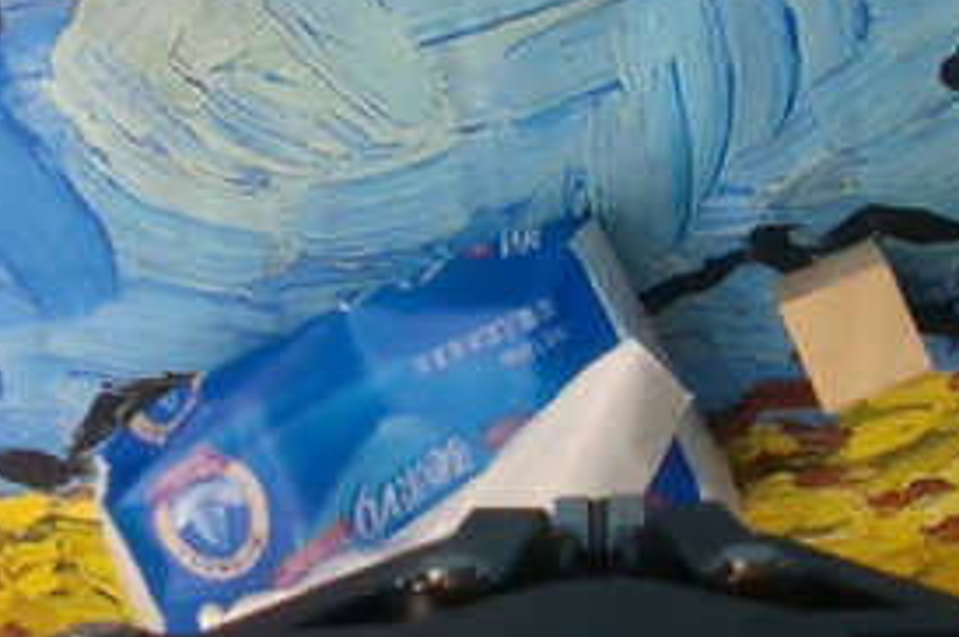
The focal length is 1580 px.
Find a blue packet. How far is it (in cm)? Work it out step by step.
Position in the image: (278, 477)
Endpoints: (113, 543), (642, 311)
Apparent span = sqrt((642 - 113)^2 + (543 - 311)^2) = 578 px
Real span ≈ 14.3 cm
Distance from the camera = focal length * real span / apparent span = 1580 * 14.3 / 578 = 39.1 cm
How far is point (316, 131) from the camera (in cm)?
42.1
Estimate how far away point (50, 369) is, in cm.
42.9
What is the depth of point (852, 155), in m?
0.418
